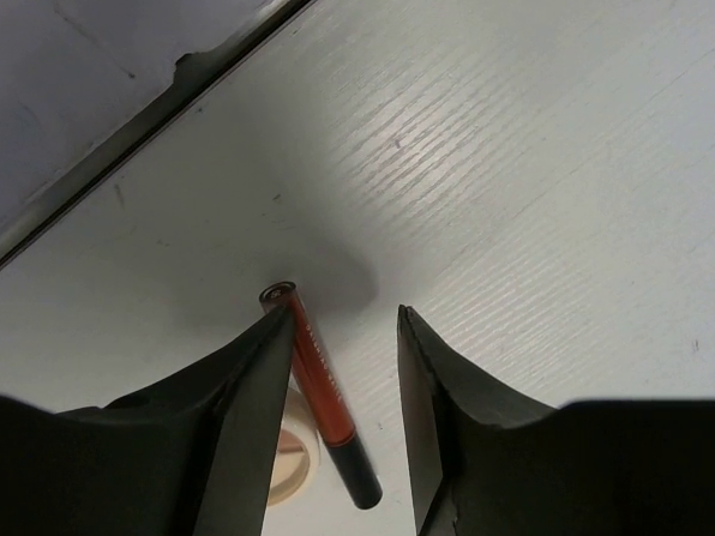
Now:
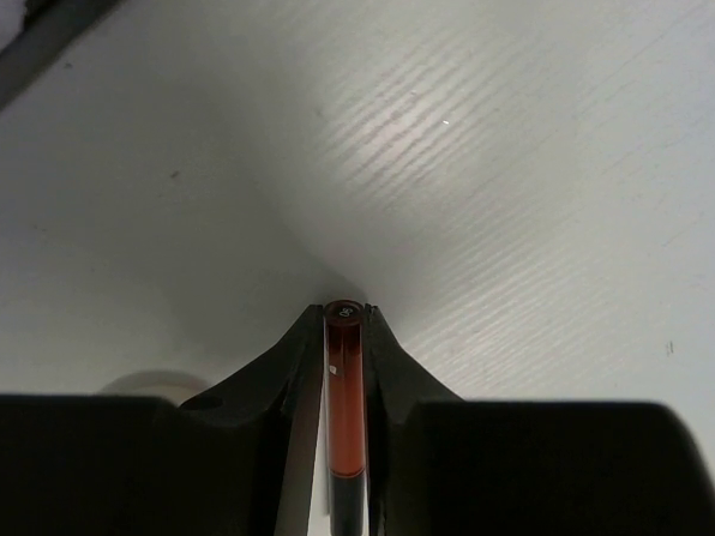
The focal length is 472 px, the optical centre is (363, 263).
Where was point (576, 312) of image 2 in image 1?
[610, 313]
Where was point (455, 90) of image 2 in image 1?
[508, 122]
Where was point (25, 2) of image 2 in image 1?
[176, 62]
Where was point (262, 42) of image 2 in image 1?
[353, 87]
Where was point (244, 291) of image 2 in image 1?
[326, 296]
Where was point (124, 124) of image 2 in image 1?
[239, 155]
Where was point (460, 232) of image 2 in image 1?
[510, 242]
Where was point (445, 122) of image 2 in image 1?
[499, 149]
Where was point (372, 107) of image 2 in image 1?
[440, 138]
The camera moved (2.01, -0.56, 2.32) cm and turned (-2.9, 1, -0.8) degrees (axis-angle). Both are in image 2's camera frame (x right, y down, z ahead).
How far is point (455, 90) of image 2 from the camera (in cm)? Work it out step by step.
Match in image 1: (508, 122)
Lens distortion: small
Without the rotation = (508, 122) rotated by (2.9, -1, 0.8) degrees = (503, 98)
Shift in x = 503 - 455 = 48 px
Pixels from centre = 503 - 363 = 140 px
Depth = (focal length · move right - pixels from centre · move ahead) / shift = (472 · 2.01 - 140 · 2.32) / 48 = (948.72 - 324.8) / 48 = 623.92 / 48 = 13.0 cm
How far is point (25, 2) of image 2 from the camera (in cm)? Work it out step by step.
Match in image 1: (176, 62)
Lens distortion: small
Without the rotation = (176, 62) rotated by (2.9, -1, 0.8) degrees = (165, 29)
Shift in x = 165 - 25 = 140 px
Pixels from centre = 165 - 363 = -198 px
Depth = (focal length · move right - pixels from centre · move ahead) / shift = (472 · 2.01 - (-198) · 2.32) / 140 = (948.72 - (-459.36)) / 140 = 1408.08 / 140 = 10.1 cm
